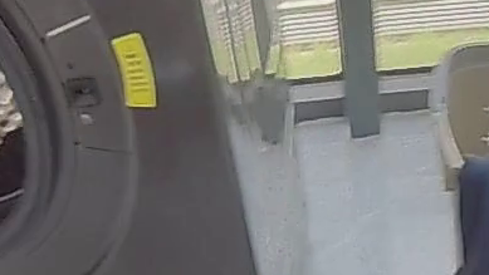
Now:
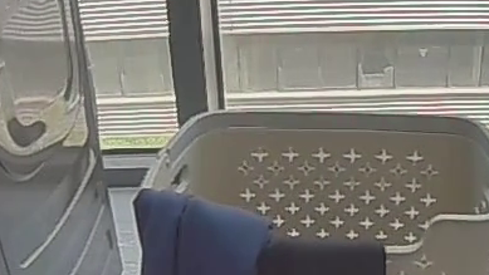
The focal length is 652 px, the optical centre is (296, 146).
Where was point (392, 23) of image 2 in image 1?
out of view
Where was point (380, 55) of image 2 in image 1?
out of view
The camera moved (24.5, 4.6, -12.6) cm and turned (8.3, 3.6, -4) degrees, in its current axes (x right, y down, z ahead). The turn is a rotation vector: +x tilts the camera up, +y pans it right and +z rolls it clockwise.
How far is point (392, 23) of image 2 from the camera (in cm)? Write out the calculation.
Match in image 1: out of view, so can't triangulate
Estimated depth ≈ 134.2 cm
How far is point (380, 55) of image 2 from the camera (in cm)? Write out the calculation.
Match in image 1: out of view, so can't triangulate
Estimated depth ≈ 137.7 cm
